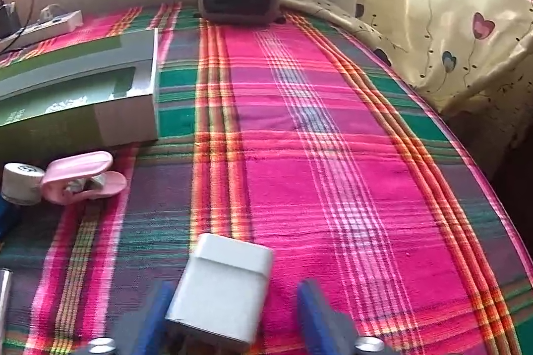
If this photo were printed mirror-reversed across a two-page spread, which page would the white power strip be on, left or right? Answer in JSON.
=> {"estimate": "right"}
After img = np.flipud(img), which side of the white plug-in charger block at (218, 300) is the white power strip on, left or right? Answer in JSON.
=> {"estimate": "left"}
If a banner gradually covered the image from the top down, which of the white plug-in charger block at (218, 300) or the white power strip would be hidden first? Answer in JSON.
=> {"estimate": "the white power strip"}
